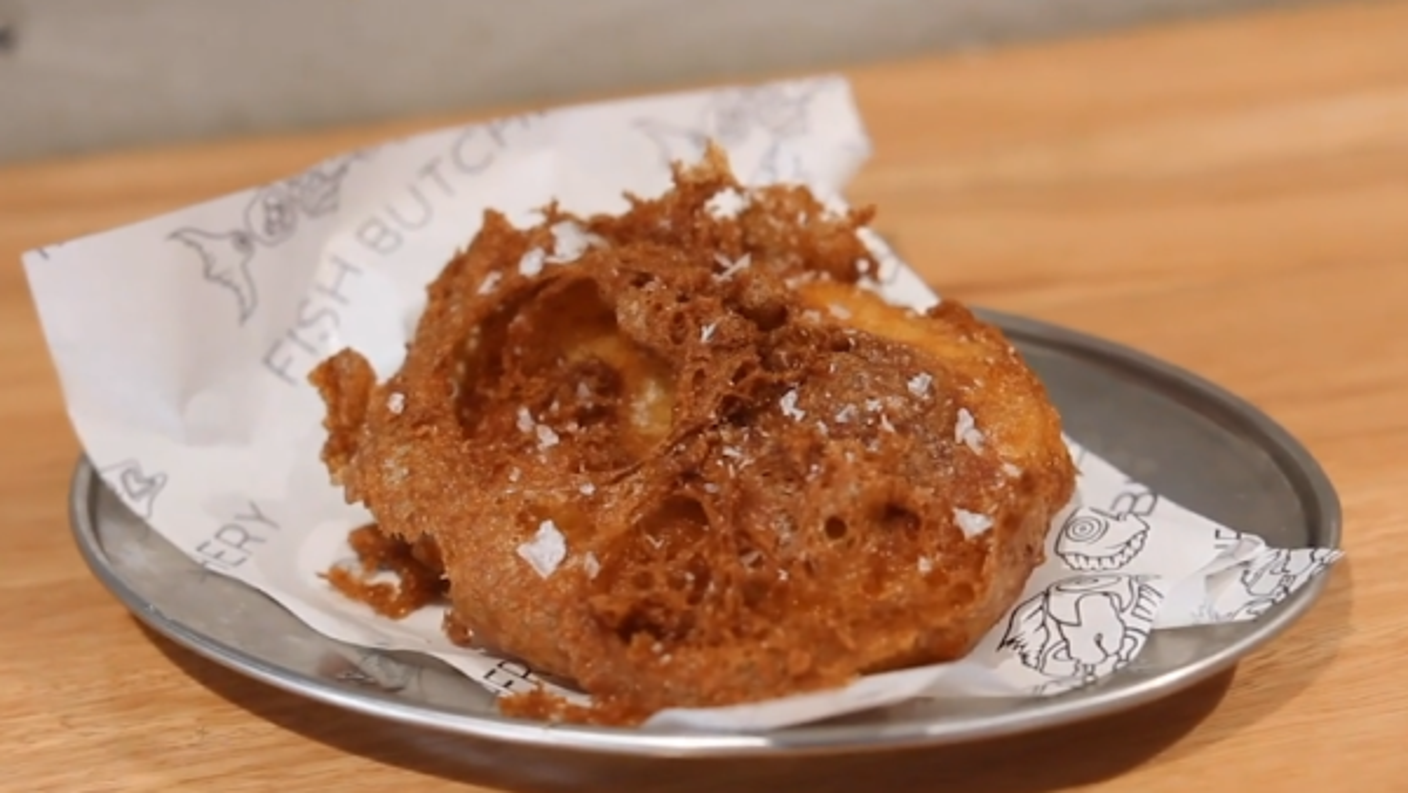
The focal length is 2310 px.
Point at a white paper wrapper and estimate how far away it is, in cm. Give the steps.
Position in the image: (362, 268)
Edges: (24, 259), (1329, 559)
Size in pixels = √((1329 − 24)² + (559 − 259)²) = 1339 px
Actual size ≈ 23.4 cm
Depth = focal length × actual size ÷ size in pixels = 2310 × 23.4 ÷ 1339 = 40.4 cm
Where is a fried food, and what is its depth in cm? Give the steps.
Position in the image: (700, 453)
Edges: (327, 411), (1066, 496)
Size in pixels = √((1066 − 327)² + (496 − 411)²) = 744 px
Actual size ≈ 10.9 cm
Depth = focal length × actual size ÷ size in pixels = 2310 × 10.9 ÷ 744 = 33.8 cm
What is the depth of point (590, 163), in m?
0.454
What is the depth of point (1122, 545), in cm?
35.6
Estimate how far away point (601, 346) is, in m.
0.367
